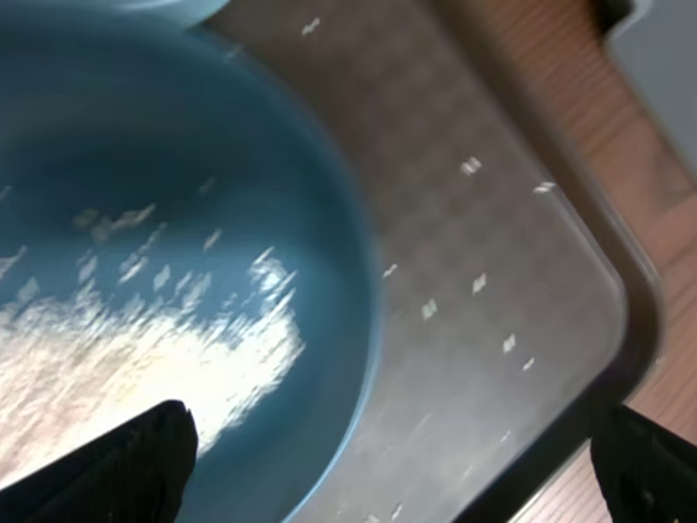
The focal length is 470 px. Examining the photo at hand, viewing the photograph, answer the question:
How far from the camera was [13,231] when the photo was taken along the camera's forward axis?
0.199 meters

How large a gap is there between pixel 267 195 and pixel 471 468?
0.165 m

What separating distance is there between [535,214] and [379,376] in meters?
0.114

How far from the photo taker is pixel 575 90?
9.39 inches

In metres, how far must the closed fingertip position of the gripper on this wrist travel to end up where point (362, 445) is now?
0.139

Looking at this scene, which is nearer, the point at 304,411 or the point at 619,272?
the point at 304,411

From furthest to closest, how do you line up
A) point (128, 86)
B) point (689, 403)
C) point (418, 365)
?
point (689, 403)
point (418, 365)
point (128, 86)

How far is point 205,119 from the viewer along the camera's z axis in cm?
20.0

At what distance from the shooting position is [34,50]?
16.9cm

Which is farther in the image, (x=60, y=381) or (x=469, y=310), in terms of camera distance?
(x=469, y=310)

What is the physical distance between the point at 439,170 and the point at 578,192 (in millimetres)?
77

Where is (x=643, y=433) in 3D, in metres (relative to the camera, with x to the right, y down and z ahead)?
(0.049, 0.029, 0.074)

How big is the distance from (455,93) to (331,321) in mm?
125

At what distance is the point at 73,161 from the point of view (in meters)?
0.201

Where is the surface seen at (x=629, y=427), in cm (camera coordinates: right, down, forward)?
(5.0, 2.9, 7.8)

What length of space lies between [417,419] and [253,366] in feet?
0.270

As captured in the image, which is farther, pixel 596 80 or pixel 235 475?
pixel 596 80

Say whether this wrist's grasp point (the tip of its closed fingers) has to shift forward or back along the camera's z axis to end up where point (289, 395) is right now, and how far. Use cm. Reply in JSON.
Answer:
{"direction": "forward", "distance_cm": 11.5}

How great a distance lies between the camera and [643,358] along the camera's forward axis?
9.49 inches

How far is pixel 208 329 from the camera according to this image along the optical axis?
20.8cm

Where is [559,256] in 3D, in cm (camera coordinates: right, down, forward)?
(11.1, -0.3, 23.7)

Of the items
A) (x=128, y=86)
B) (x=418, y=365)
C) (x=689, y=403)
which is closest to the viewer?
(x=128, y=86)

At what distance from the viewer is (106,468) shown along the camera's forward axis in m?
0.070

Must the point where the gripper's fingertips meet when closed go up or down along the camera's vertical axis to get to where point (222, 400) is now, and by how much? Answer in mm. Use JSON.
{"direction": "down", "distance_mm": 26}

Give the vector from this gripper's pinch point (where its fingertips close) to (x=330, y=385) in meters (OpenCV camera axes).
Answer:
(-0.016, 0.020, 0.111)

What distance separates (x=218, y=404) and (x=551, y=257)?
0.574 feet

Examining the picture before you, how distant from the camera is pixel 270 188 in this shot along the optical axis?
0.688ft
